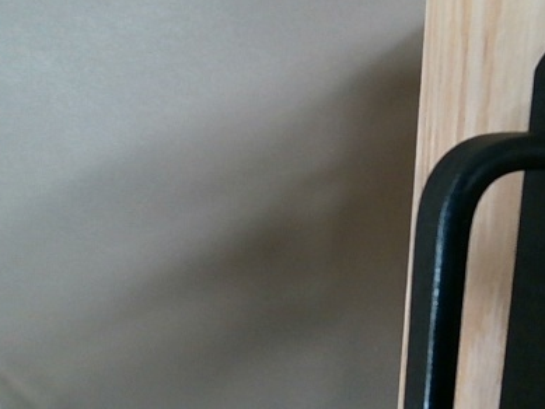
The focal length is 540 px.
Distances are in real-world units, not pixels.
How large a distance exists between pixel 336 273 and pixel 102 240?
0.512 ft

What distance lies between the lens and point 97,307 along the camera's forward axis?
0.353 metres

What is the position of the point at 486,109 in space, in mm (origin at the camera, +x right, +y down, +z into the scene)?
(58, -26, 147)

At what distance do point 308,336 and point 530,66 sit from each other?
0.283m

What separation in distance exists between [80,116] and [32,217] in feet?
0.224

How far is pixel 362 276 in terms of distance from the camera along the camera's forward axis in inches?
14.87

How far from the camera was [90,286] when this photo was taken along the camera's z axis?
350 mm

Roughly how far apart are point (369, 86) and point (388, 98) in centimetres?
1.6

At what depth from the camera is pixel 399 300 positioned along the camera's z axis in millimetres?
386

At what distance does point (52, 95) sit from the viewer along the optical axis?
32.5 cm

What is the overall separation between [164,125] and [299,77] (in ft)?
0.289

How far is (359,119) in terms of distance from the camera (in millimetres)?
355

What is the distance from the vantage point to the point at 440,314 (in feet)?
0.343

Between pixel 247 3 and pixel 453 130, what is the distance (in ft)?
0.678

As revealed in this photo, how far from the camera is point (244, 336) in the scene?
0.373 meters

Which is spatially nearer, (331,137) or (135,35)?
(135,35)

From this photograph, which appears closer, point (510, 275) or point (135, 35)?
point (510, 275)

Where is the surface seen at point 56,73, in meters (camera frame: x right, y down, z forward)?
(-0.124, -0.075, 0.324)

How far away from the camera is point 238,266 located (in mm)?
363

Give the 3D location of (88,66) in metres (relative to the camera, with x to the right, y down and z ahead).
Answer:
(-0.106, -0.080, 0.325)

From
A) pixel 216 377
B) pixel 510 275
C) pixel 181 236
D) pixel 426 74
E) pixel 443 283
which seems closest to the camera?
pixel 443 283

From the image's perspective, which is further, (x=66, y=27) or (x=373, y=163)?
(x=373, y=163)

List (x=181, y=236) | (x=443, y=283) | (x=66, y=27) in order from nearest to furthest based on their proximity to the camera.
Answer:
(x=443, y=283) < (x=66, y=27) < (x=181, y=236)
